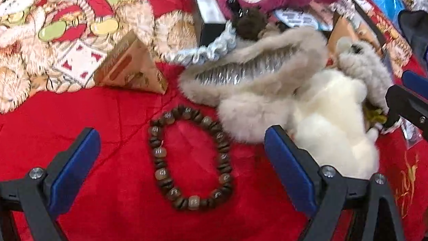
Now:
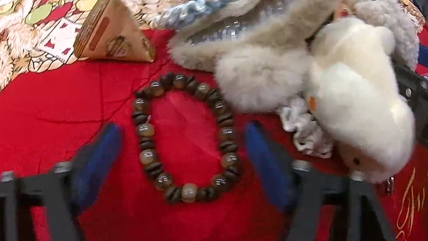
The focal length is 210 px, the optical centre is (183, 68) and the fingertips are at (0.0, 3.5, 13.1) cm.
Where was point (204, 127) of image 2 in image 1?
[206, 151]
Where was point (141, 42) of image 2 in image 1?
[156, 77]
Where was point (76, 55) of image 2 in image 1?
[96, 82]
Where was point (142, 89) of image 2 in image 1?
[156, 118]
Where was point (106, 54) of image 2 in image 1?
[124, 84]
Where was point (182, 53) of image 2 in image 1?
[190, 89]
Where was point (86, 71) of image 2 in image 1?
[104, 96]
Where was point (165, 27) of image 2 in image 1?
[176, 64]
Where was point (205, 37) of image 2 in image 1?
[211, 76]
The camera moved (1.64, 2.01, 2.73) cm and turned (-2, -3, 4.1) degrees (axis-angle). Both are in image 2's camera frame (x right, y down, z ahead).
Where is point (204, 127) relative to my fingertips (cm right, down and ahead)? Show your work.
In image 1: (206, 151)
Lens distortion: too large to triangulate
Depth by eye ≈ 11.9 cm
Right of the camera = (x - centre x) * depth / focal length = (204 - 183) * 11.9 / 210 = 1.2 cm
Down from the camera = (y - centre y) * depth / focal length = (127 - 68) * 11.9 / 210 = 3.3 cm
From the fingertips = (right, down, depth) - fingertips = (1.2, 3.3, 11.9) - (0.0, 3.5, 13.1) = (1.2, -0.2, -1.2) cm
Between the fingers? yes
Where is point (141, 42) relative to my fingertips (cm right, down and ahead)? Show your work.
In image 1: (156, 77)
Lens distortion: small
With the camera's turn undone = (156, 77) rotated by (2, 3, -4.1) degrees = (168, 71)
Disparity in y = 71 - 42 = 29 px
Pixels from centre = 71 - 68 = 3 px
Depth = (focal length * move down - pixels from centre * move ahead) / disparity = (210 * 2.01 - 3 * 2.73) / 29 = (422.1 - 8.19) / 29 = 413.91 / 29 = 14.3 cm
Right of the camera = (x - centre x) * depth / focal length = (141 - 183) * 14.3 / 210 = -2.9 cm
Down from the camera = (y - centre y) * depth / focal length = (42 - 68) * 14.3 / 210 = -1.8 cm
From the fingertips = (right, down, depth) - fingertips = (-2.9, -1.8, 14.3) - (0.0, 3.5, 13.1) = (-2.9, -5.3, 1.2) cm
Between the fingers? no
